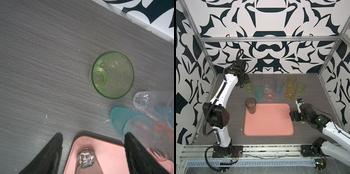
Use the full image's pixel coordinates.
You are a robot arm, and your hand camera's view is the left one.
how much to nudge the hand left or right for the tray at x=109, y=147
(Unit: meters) Right: 0.058 m
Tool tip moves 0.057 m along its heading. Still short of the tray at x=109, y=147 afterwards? Yes
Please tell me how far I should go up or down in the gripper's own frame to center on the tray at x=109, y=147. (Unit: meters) Down: 0.233 m
